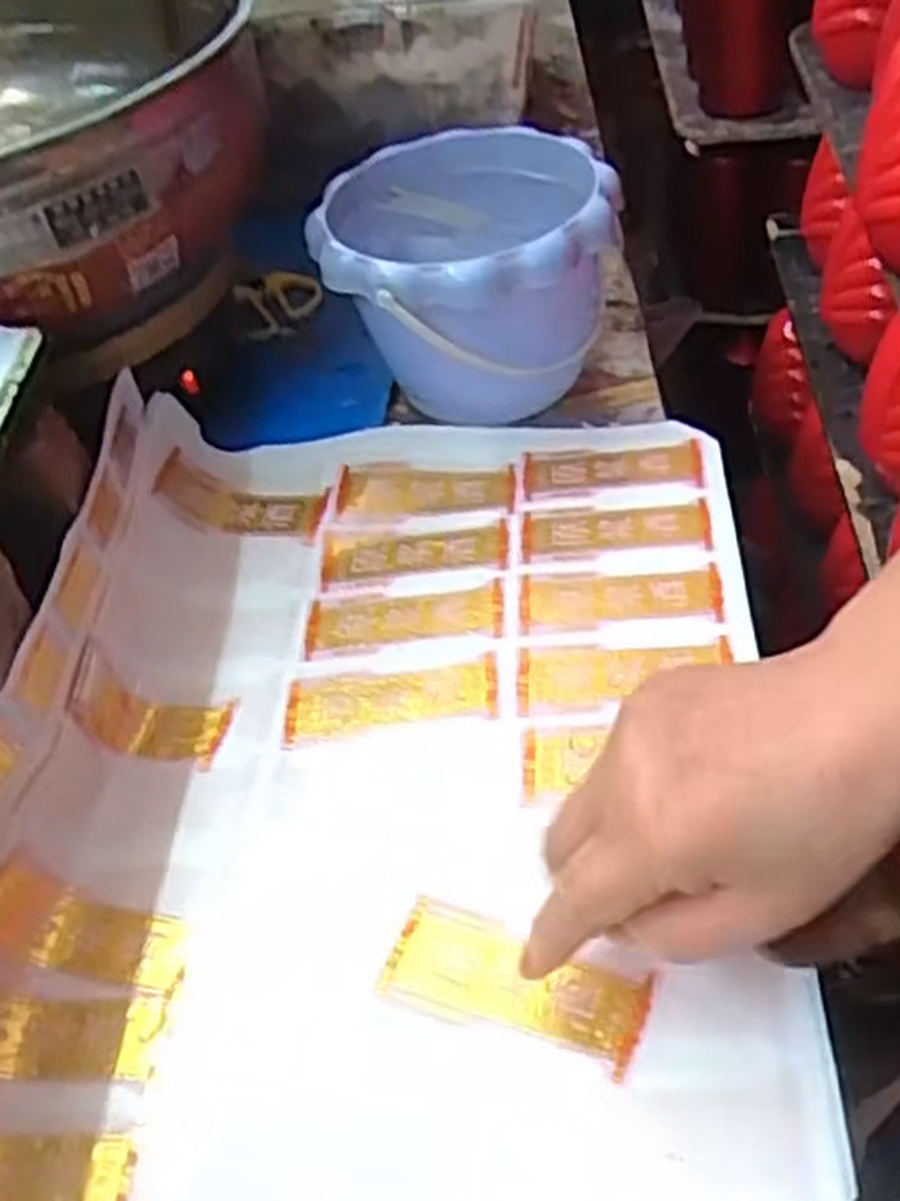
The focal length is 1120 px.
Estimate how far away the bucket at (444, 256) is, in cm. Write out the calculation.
Edges: (304, 231), (617, 231)
Actual span: about 17.5 cm
Apparent span = 617 - 304 = 313 px
Distance = focal length * actual span / apparent span = 1120 * 17.5 / 313 = 62.6 cm
